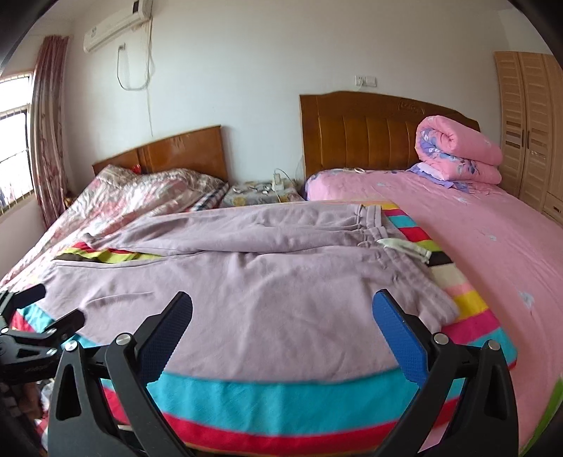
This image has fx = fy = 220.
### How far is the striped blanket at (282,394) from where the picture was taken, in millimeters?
approx. 180 mm

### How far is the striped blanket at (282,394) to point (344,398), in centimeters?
approx. 6.5 cm

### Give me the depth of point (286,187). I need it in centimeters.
approx. 142.9 cm

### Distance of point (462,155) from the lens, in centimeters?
approx. 92.1 cm

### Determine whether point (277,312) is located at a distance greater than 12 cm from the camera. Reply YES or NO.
YES

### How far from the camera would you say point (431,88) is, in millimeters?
approx. 1243 mm

